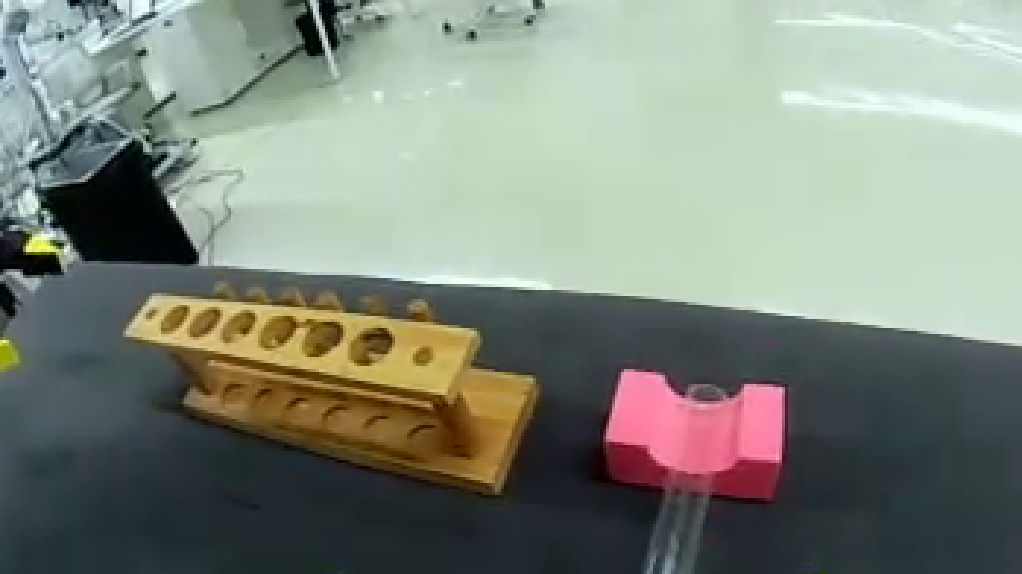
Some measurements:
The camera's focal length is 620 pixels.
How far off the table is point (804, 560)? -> approximately 0.0 in
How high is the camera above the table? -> approximately 10.5 in
